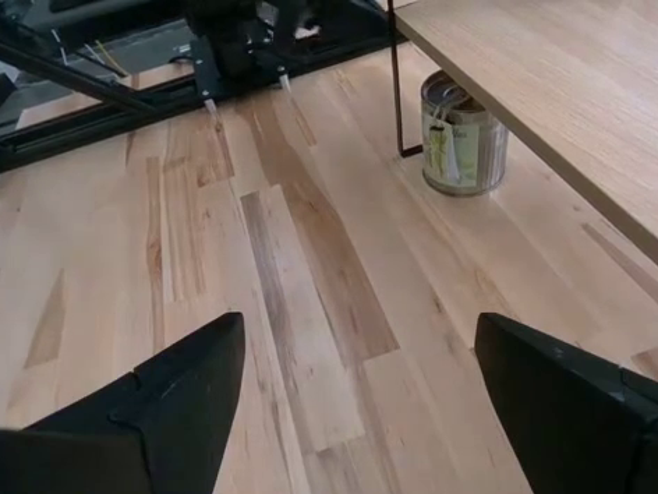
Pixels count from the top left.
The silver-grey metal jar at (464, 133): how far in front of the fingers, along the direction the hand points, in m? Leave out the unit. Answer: 0.295
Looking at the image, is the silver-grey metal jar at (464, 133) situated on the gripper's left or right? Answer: right
